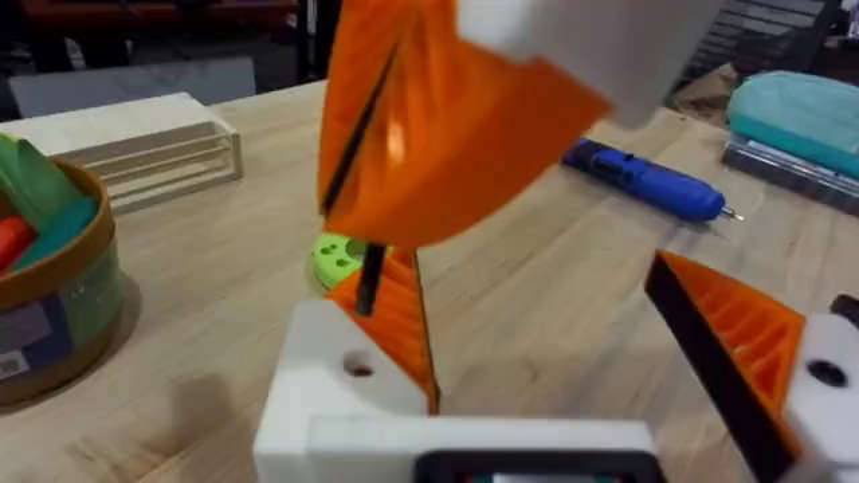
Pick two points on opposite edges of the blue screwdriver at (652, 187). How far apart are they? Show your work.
True size ≈ 4.3 cm
Endpoints: (647, 202), (661, 167)
Size in the image = √((661 − 647)² + (202 − 167)²) = 38 px
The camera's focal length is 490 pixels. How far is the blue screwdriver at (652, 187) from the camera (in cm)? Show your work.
Distance from the camera = focal length × true size ÷ size in the image = 490 × 4.3 ÷ 38 = 55.4 cm
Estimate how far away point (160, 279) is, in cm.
38.1
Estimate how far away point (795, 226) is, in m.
0.601
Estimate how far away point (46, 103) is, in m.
1.252
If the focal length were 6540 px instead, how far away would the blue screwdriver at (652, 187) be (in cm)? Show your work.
Distance from the camera = focal length × true size ÷ size in the image = 6540 × 4.3 ÷ 38 = 740.1 cm
